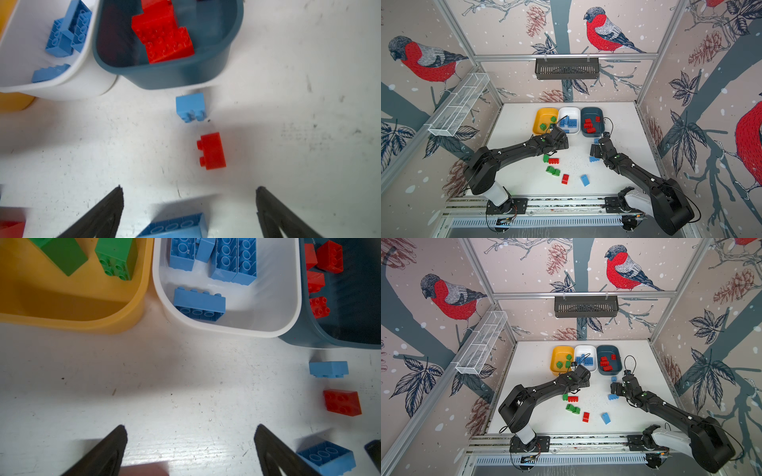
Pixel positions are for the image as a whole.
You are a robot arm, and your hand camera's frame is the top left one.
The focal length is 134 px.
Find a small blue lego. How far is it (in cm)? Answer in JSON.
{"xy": [191, 107], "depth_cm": 14.5}
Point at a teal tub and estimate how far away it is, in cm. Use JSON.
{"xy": [164, 75], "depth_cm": 14.3}
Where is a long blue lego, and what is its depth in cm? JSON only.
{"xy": [175, 226], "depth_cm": 13.0}
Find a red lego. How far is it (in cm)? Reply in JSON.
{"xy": [212, 151], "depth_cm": 12.9}
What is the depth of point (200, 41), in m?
0.198
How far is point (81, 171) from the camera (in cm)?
18.8
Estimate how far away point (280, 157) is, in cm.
14.3
